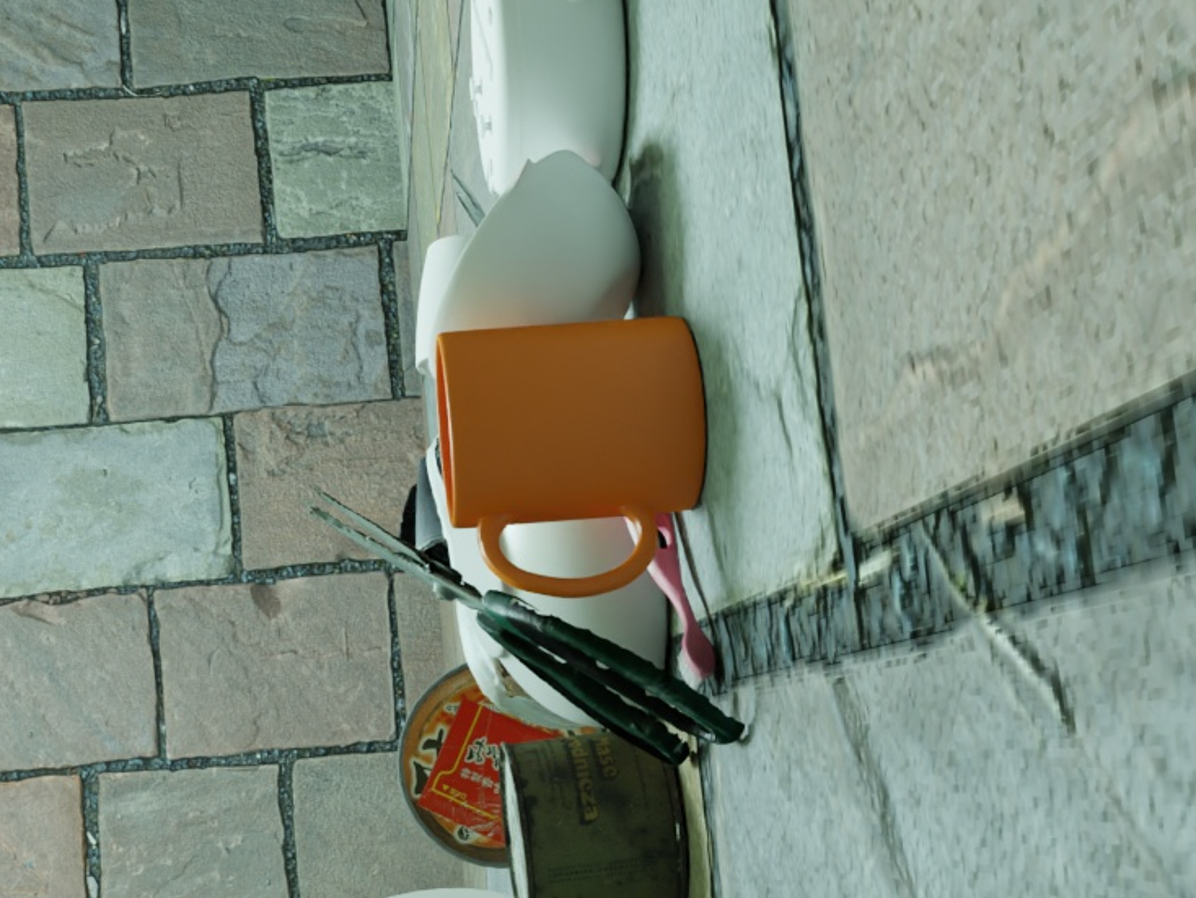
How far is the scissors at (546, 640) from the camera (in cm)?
61.3
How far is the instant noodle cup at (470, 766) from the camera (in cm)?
93.5
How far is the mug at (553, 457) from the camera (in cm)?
58.5
